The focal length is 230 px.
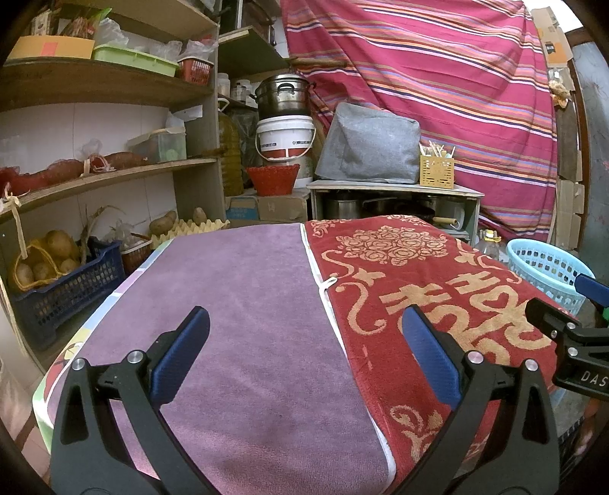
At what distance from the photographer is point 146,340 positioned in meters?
0.21

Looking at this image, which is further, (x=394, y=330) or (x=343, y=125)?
(x=343, y=125)

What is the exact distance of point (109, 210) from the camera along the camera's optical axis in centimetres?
60.3

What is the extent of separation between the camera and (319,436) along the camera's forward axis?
125 millimetres

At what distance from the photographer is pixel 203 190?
0.92m

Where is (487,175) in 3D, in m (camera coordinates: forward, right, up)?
(1.021, 1.066, 0.388)

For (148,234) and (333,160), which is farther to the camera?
(333,160)

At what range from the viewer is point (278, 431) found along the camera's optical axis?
130 millimetres

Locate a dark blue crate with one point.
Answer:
[65,293]

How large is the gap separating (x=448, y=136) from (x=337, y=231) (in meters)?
1.02

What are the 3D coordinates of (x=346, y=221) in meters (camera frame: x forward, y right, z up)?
(0.605, 0.109, 0.053)

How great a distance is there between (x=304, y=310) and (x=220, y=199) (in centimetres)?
76.6

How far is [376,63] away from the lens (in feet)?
3.18

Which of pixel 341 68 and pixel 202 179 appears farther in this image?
pixel 341 68

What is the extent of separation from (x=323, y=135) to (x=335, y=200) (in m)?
0.45

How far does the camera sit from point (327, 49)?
40.53 inches

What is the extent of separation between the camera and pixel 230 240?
20.74 inches

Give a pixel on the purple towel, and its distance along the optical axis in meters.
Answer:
(244, 305), 0.294 meters

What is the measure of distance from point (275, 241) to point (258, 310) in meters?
0.24
